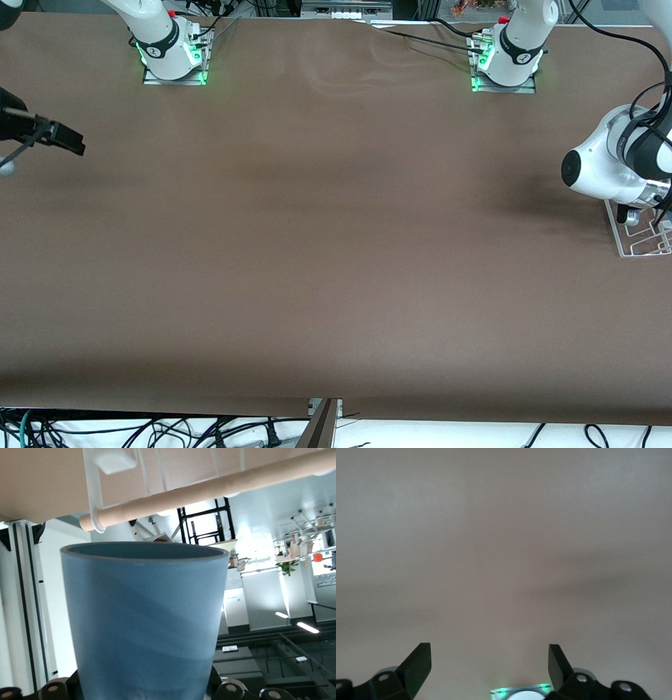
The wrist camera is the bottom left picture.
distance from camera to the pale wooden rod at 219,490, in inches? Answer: 6.0 in
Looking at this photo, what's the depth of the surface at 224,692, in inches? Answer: 4.2 in
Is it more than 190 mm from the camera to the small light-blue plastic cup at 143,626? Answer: no
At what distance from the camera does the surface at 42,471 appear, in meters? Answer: 0.374 m
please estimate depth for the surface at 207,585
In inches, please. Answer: 3.5 in
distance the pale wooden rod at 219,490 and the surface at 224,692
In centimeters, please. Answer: 12.3 cm
